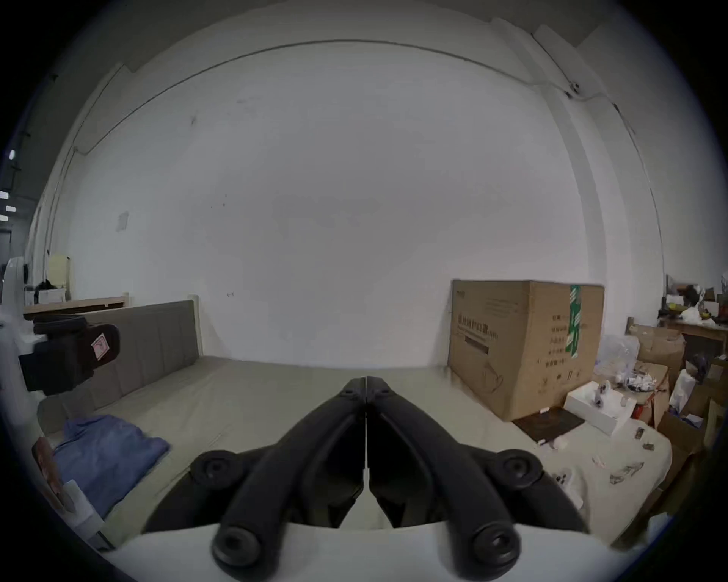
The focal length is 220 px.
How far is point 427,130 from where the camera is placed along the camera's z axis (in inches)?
41.97

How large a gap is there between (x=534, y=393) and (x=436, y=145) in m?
1.363

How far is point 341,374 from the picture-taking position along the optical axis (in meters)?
1.019

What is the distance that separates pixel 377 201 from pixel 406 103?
78.5 centimetres

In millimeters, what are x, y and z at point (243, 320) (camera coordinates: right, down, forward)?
(-687, 165, 1105)

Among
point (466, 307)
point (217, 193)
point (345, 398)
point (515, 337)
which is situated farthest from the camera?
point (217, 193)

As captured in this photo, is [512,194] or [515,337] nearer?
[515,337]

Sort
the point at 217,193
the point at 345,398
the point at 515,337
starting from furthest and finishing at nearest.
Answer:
1. the point at 217,193
2. the point at 515,337
3. the point at 345,398

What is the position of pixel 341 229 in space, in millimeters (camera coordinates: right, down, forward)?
(-117, -324, 1098)

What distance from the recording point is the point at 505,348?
2.070 feet

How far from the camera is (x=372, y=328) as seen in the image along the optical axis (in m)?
1.124

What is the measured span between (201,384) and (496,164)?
2.053 meters

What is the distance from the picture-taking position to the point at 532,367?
1.752 feet

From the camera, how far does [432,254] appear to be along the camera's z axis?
3.658 ft

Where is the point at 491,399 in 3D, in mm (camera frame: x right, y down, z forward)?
(484, 408, 656)

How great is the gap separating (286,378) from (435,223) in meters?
1.111

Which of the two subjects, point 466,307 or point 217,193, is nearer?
point 466,307

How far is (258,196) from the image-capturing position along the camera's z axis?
42.33 inches

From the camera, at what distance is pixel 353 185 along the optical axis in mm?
1087

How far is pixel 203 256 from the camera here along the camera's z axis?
108.1cm

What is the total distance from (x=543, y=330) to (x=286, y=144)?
1557mm

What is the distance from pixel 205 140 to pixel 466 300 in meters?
2.016

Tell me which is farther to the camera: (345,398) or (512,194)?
(512,194)
